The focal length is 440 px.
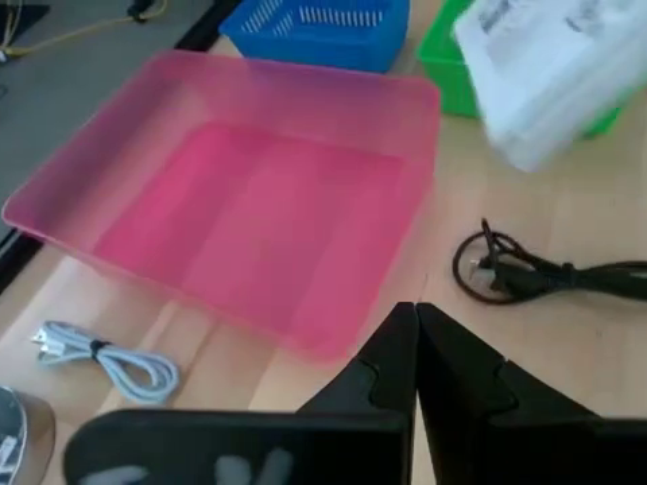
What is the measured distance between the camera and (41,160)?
203.5 cm

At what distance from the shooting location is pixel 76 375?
301mm

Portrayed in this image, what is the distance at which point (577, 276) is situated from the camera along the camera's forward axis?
0.780 ft

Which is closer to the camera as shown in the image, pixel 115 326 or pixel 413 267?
pixel 413 267

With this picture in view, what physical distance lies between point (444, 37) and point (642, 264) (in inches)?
8.62

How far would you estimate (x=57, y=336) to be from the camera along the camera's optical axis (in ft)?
0.988

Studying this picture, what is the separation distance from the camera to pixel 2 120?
232.2 centimetres

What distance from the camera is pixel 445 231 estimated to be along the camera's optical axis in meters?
0.291

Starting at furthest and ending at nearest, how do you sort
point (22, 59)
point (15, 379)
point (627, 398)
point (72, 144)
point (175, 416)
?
point (22, 59), point (72, 144), point (15, 379), point (627, 398), point (175, 416)

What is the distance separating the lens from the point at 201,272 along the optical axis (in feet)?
1.062

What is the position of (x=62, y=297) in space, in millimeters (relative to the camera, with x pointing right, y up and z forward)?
(-195, -41, 343)

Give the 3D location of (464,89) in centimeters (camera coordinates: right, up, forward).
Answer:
(10.4, 11.3, 31.6)

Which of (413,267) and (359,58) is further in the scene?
(359,58)

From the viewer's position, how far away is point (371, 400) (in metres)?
0.059

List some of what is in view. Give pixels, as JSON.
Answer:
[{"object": "white cable", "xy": [108, 363]}, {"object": "coiled black cable", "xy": [573, 275]}]

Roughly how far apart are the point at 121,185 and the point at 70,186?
0.139ft

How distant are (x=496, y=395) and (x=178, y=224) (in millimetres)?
329

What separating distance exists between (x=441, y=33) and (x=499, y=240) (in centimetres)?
17.3
